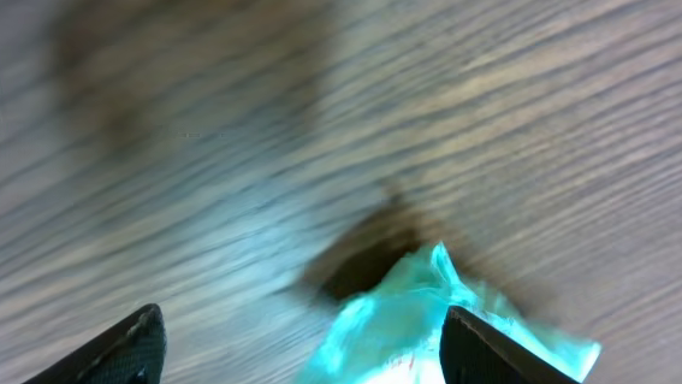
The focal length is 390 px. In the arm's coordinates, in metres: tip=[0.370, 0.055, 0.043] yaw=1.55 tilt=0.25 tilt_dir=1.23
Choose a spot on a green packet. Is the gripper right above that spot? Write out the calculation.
Green packet: pixel (372, 364)
Spot straight below the gripper: (268, 216)
Offset right in the picture ≈ 0.032 m
Offset up in the picture ≈ -0.050 m
Picture right, in the arm's axes = (cos(yaw), sin(yaw)) = (cos(1.55), sin(1.55)) = (0.021, 1.000)
Picture up, in the arm's axes = (-sin(yaw), cos(yaw)) = (-1.000, 0.021)
Move = offset right × picture right + offset up × picture up = 0.032 × (0.021, 1.000) + (-0.050) × (-1.000, 0.021) = (0.051, 0.031) m
Goal = tip + move = (0.370, 0.055) + (0.051, 0.031) = (0.421, 0.086) m
Length of the move = √(0.051² + 0.031²) = 0.060 m
Lined up (within 0.02 m)? 0.060 ≥ 0.02, so no
